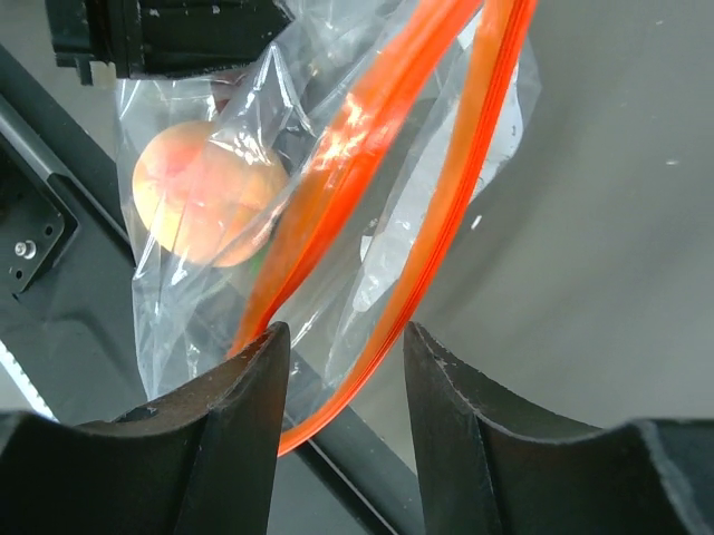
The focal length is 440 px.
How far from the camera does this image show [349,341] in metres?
0.24

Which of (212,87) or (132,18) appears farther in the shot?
(212,87)

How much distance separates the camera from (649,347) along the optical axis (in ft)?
0.64

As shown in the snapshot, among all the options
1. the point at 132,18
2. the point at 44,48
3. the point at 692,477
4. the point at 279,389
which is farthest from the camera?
the point at 44,48

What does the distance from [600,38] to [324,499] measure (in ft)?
0.90

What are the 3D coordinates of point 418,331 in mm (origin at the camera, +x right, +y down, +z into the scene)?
(18, 18, 130)

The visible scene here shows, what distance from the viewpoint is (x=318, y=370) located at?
244 millimetres

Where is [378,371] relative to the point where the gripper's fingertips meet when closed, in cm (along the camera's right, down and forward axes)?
(1.5, 3.4, 8.6)

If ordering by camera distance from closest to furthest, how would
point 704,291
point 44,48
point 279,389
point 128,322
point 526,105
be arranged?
1. point 279,389
2. point 704,291
3. point 526,105
4. point 128,322
5. point 44,48

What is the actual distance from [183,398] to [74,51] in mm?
118

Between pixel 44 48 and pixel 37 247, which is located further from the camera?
pixel 44 48

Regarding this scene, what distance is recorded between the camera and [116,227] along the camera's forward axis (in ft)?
0.98

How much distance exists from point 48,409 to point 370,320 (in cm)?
23.7

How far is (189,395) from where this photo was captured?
0.09 m

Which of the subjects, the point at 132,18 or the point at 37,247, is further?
the point at 37,247

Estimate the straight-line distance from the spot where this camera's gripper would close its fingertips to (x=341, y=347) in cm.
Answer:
9.4

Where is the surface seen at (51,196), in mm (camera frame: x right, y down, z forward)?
(-213, -52, 301)

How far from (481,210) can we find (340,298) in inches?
3.43

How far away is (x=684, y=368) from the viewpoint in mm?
191

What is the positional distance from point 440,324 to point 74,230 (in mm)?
255

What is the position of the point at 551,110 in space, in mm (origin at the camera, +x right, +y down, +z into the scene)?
(96, -79, 213)

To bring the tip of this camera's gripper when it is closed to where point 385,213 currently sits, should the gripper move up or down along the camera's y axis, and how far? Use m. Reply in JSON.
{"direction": "up", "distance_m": 0.050}

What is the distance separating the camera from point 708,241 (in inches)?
7.50

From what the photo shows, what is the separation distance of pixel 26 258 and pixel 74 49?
22.9 cm

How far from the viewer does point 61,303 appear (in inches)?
11.72

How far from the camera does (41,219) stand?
0.30 m

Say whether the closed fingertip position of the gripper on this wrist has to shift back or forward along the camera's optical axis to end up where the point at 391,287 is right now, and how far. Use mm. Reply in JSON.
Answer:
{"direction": "forward", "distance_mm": 76}
